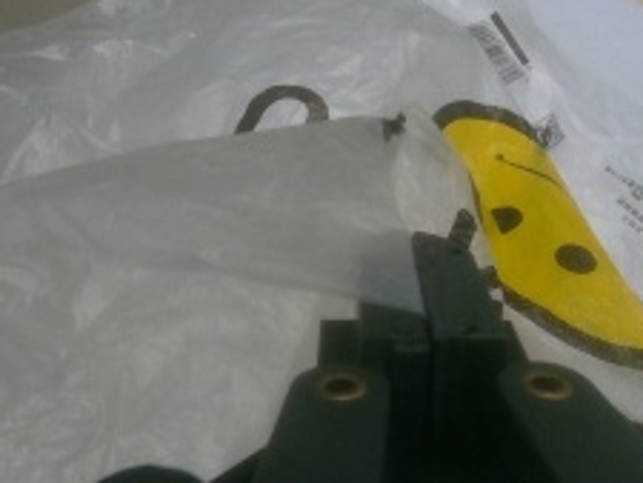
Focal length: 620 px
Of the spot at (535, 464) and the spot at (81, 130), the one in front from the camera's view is the spot at (535, 464).
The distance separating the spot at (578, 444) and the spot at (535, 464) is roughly 0.5 centimetres.
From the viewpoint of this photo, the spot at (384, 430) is 6.6 centimetres away.
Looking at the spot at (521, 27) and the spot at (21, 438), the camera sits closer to the spot at (21, 438).
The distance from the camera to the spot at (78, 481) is 20.3 centimetres.
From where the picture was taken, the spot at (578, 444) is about 6.2 centimetres away.
